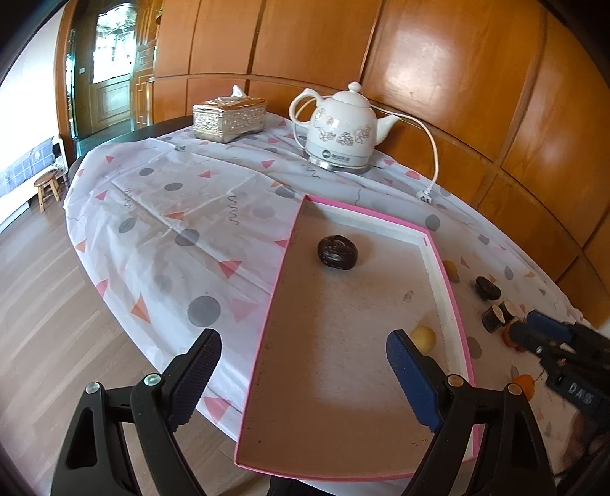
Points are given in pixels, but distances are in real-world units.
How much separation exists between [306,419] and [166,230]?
0.830 ft

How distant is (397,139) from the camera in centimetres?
48.7

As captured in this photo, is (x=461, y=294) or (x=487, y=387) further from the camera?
(x=461, y=294)

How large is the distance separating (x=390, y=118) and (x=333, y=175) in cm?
19.2

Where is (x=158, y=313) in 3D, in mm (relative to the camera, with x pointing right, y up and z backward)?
(-139, -45, -190)

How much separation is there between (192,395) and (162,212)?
0.279 m

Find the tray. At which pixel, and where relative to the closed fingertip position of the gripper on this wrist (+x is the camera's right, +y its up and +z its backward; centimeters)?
(362, 318), offset (5.7, -1.6, -8.6)

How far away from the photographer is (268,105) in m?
0.612

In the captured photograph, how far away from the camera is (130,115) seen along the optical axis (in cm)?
166.5

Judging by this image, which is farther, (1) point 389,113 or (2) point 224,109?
(1) point 389,113

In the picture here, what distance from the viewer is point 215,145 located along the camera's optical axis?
45.0 centimetres

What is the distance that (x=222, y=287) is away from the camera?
21.3cm

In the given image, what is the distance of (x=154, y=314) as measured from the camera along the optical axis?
0.626 feet

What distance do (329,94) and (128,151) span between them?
1.770 ft

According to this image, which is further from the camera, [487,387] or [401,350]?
[487,387]

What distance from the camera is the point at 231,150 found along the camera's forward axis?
0.439 meters

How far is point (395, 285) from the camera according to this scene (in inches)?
10.03

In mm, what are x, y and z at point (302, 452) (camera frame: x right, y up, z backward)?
(0, -131, -127)
